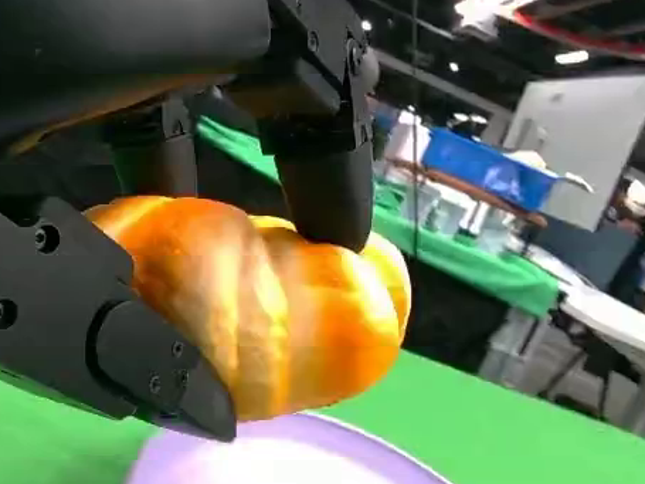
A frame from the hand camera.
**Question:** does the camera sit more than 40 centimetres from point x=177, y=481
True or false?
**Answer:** false

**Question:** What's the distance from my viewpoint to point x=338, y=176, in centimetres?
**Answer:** 13.9 centimetres

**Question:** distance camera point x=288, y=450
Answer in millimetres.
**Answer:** 294 millimetres

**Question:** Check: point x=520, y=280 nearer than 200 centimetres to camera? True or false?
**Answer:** true

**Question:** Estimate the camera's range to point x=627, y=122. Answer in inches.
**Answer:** 49.4 inches

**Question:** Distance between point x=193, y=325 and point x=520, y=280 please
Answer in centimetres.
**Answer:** 90.2 centimetres

